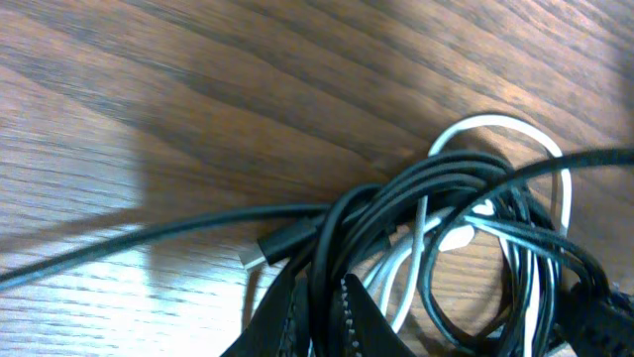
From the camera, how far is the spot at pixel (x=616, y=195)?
Close to 15.5 centimeters.
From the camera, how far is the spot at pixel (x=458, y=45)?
Close to 11.9 centimeters.
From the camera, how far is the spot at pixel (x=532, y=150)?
Close to 13.6 centimeters.
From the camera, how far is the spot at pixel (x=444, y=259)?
Close to 13.2 centimeters.
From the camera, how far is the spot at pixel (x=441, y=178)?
Close to 11.2 centimeters.
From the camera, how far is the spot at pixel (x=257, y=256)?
Close to 10.8 centimeters.
